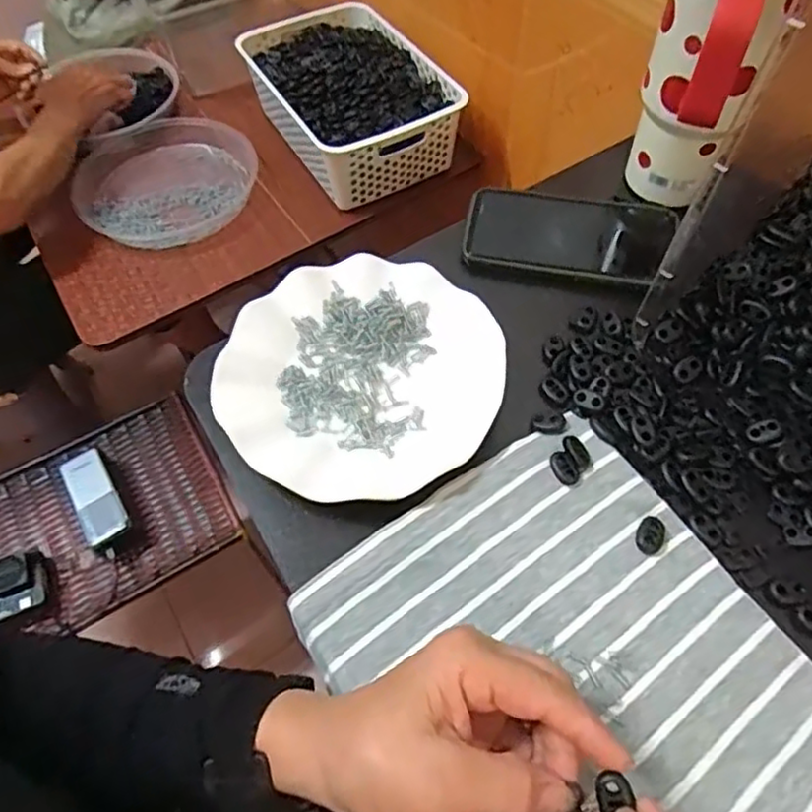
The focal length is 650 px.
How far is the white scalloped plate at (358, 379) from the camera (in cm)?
43.3
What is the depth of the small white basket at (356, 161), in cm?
90.7
